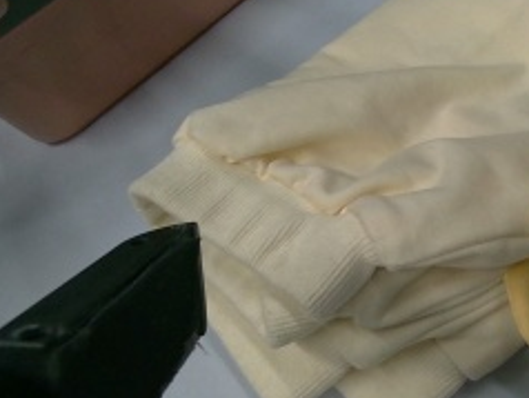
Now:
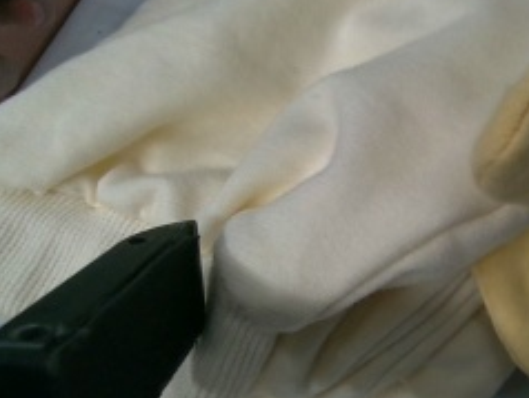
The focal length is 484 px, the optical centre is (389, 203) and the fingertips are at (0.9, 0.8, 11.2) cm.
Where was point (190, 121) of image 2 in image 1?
[331, 142]
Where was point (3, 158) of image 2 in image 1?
[220, 134]
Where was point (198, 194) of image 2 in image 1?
[337, 182]
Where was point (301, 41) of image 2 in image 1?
[415, 112]
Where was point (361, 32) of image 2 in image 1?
[455, 117]
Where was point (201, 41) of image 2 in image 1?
[355, 96]
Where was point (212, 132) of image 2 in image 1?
[342, 153]
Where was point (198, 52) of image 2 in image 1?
[352, 102]
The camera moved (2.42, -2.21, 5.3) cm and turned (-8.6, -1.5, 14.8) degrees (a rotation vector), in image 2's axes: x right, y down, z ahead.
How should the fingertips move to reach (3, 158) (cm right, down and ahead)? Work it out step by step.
Same point in image 1: (220, 134)
Lens distortion: small
Corrected for the turn = (220, 134) rotated by (8.6, 1.5, -14.8) degrees = (208, 105)
Parallax in x = 208 − 3 = 205 px
Pixels from centre = 208 − 389 = -181 px
Depth = (focal length × move right − pixels from centre × move ahead) / parallax = (484 × 2.42 − (-181) × 5.3) / 205 = (1171.28 − (-959.3)) / 205 = 2130.58 / 205 = 10.4 cm
Right of the camera = (x − centre x) × depth / focal length = (3 − 389) × 10.4 / 484 = -8.3 cm
Down from the camera = (y − centre y) × depth / focal length = (158 − 203) × 10.4 / 484 = -1.0 cm
From the fingertips = (right, down, depth) − fingertips = (-8.3, -1.0, 10.4) − (0.9, 0.8, 11.2) = (-9.2, -1.8, -0.8) cm
Would closing now pinch that exact spot? no
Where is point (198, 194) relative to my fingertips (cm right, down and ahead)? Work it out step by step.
Same point in image 1: (337, 182)
Lens distortion: small
Corrected for the turn = (337, 182) rotated by (8.6, 1.5, -14.8) degrees = (336, 122)
Parallax in x = 336 − 198 = 138 px
Pixels from centre = 336 − 389 = -53 px
Depth = (focal length × move right − pixels from centre × move ahead) / parallax = (484 × 2.42 − (-53) × 5.3) / 138 = (1171.28 − (-280.9)) / 138 = 1452.18 / 138 = 10.5 cm
Right of the camera = (x − centre x) × depth / focal length = (198 − 389) × 10.5 / 484 = -4.1 cm
Down from the camera = (y − centre y) × depth / focal length = (194 − 203) × 10.5 / 484 = -0.2 cm
From the fingertips = (right, down, depth) − fingertips = (-4.1, -0.2, 10.5) − (0.9, 0.8, 11.2) = (-5.0, -1.0, -0.7) cm
Would closing now pinch that exact spot? no
